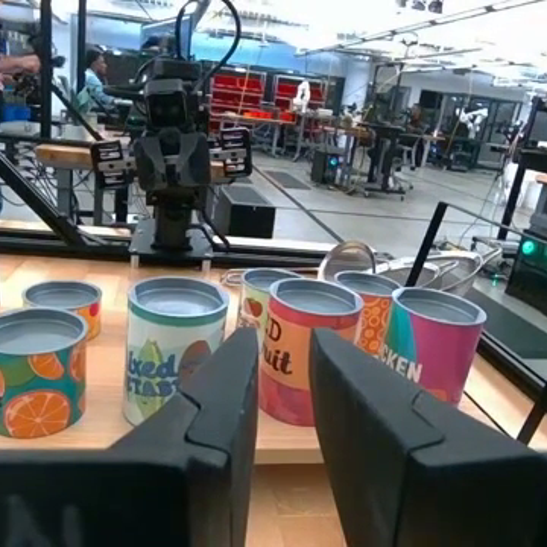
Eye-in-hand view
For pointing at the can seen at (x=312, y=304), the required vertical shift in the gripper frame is down.
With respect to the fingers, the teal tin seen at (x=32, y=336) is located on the left.
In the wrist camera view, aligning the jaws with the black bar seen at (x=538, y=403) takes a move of 0.191 metres to the right and 0.143 metres down.
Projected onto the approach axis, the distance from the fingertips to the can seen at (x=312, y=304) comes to 0.212 metres.
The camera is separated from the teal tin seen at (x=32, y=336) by 0.306 metres.
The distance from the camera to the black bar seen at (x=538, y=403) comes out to 0.334 metres.
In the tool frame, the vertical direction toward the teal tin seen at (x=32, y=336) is down.
